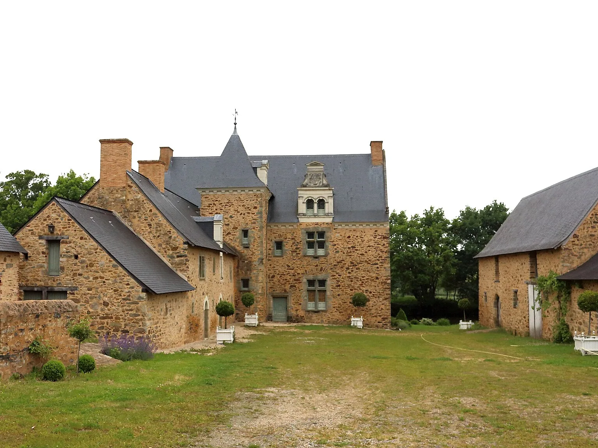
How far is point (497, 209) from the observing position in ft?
156

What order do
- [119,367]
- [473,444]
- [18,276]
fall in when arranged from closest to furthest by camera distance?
[473,444] < [119,367] < [18,276]

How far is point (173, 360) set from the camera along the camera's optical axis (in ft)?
51.9

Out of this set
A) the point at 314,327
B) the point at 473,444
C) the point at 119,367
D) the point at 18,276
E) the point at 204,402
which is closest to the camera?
the point at 473,444

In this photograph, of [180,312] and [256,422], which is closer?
[256,422]

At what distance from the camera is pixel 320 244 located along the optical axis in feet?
109

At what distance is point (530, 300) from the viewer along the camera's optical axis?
24.8 meters

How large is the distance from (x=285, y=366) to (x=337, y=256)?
17.6 meters

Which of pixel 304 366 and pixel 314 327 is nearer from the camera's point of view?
pixel 304 366

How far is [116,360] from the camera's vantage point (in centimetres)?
1457

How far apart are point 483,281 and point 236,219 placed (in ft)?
49.1

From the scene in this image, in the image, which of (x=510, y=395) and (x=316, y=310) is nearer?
(x=510, y=395)

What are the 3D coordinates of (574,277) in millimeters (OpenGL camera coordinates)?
(9757, -1906, -20465)

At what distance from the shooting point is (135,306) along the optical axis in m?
17.0

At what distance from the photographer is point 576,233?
21.6 meters

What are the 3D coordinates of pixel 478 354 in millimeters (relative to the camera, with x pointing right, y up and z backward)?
(6046, -4410, -19337)

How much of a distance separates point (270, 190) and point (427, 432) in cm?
2694

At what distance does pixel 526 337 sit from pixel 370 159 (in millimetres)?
14868

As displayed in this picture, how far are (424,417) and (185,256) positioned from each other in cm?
1285

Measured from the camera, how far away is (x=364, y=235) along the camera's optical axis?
32728 millimetres

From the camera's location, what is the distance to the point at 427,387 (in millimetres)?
12634

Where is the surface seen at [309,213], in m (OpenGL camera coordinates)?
(0.62, 0.60, -33.18)

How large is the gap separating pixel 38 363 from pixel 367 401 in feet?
22.5
